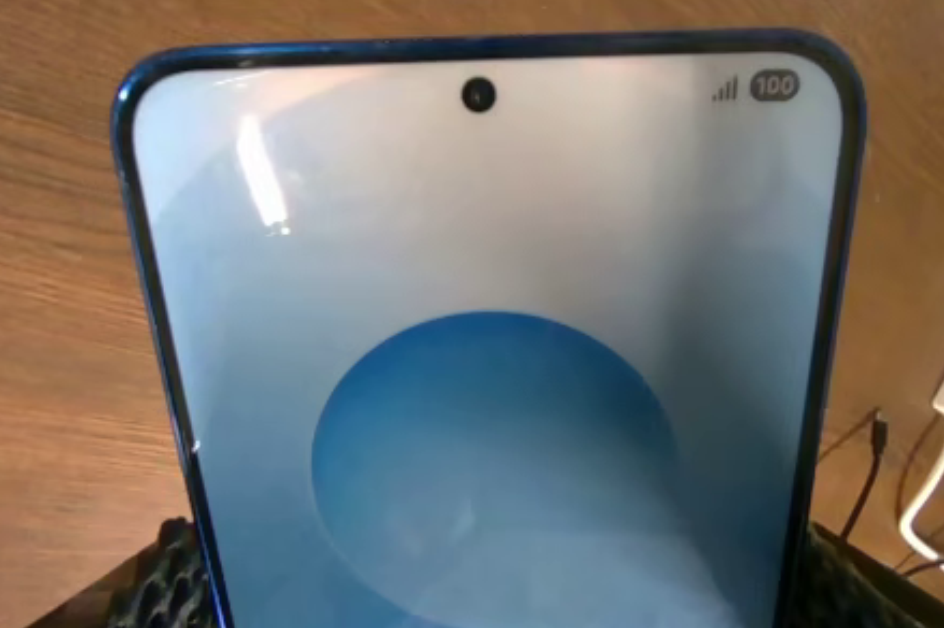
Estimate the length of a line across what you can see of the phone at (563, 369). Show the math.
True size ≈ 7.5 cm
Edges: (166, 380), (828, 362)
Apparent size = √((828 − 166)² + (380 − 362)²) = 662 px
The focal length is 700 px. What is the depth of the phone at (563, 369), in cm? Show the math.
Distance = focal length × true size / apparent size = 700 × 7.5 / 662 = 7.9 cm
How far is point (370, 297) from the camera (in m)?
0.08
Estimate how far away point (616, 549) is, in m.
0.09
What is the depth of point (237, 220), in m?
0.07
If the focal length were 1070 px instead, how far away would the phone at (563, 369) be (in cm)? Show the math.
Distance = focal length × true size / apparent size = 1070 × 7.5 / 662 = 12.1 cm
